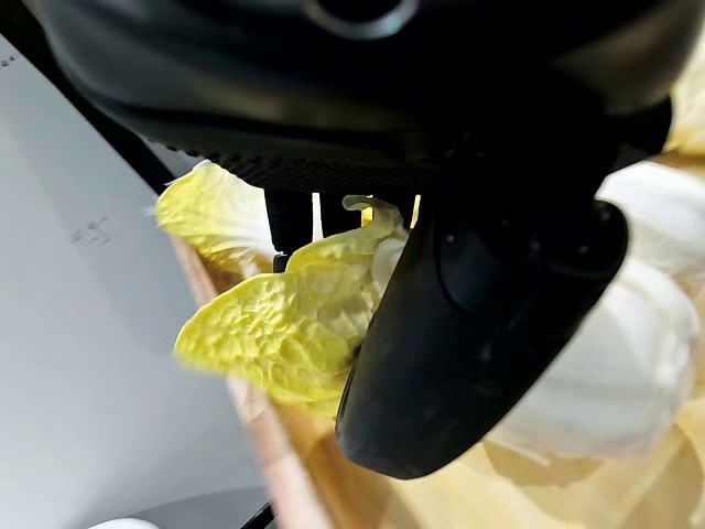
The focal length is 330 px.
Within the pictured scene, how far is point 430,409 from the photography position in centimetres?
7.1

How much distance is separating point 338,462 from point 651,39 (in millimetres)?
151

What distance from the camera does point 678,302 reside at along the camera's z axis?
12.8 centimetres

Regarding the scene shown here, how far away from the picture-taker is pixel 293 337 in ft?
0.311

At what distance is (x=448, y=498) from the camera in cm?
15.1

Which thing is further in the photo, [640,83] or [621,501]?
[621,501]

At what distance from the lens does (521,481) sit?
14.9 centimetres

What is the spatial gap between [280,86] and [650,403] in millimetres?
138

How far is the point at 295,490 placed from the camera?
0.133 meters

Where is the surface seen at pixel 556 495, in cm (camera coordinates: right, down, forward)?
(8.1, 9.3, 14.4)

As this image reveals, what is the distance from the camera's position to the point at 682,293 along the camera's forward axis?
0.448 ft

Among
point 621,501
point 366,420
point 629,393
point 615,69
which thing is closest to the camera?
point 615,69

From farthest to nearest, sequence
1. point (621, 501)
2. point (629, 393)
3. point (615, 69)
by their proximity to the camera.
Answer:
point (621, 501), point (629, 393), point (615, 69)

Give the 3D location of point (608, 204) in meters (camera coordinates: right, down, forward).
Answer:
(0.041, -0.012, 0.056)

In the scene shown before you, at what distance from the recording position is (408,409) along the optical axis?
74 mm

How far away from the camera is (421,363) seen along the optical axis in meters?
0.067

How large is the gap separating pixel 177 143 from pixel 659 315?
16.0 centimetres

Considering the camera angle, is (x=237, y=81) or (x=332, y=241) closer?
(x=237, y=81)

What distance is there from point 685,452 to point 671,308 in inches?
2.55

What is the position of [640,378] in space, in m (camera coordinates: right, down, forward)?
(0.089, 0.033, 0.109)

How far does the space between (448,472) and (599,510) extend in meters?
0.061

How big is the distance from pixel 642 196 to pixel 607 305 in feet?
0.291
